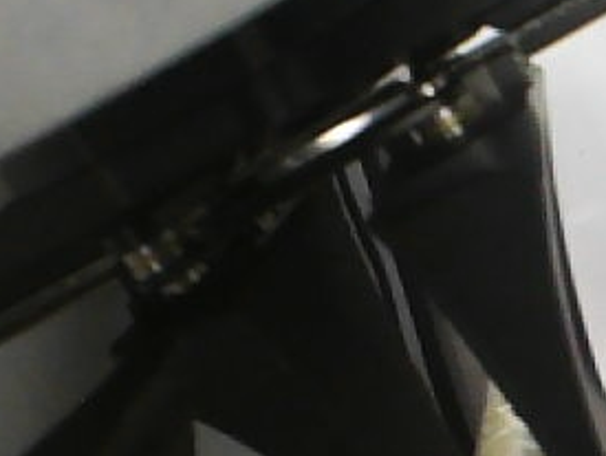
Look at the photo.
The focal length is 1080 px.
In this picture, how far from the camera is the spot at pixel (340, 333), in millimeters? 158 mm
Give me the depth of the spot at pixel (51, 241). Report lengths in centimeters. 16.0 cm
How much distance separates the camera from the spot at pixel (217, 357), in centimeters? 15.4 cm
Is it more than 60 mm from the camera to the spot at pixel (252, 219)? Yes
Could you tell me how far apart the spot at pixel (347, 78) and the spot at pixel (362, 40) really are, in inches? 0.2 in
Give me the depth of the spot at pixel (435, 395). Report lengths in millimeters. 170 mm
